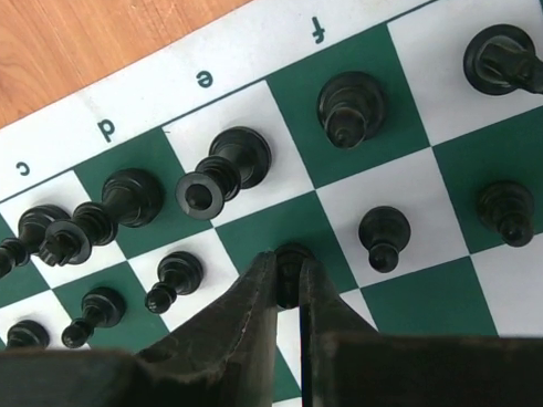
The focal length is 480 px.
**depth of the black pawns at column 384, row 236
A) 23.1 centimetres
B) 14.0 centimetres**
B

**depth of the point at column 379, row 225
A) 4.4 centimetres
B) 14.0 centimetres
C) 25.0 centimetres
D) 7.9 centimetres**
B

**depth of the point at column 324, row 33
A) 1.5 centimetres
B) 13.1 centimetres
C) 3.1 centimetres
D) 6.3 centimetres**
B

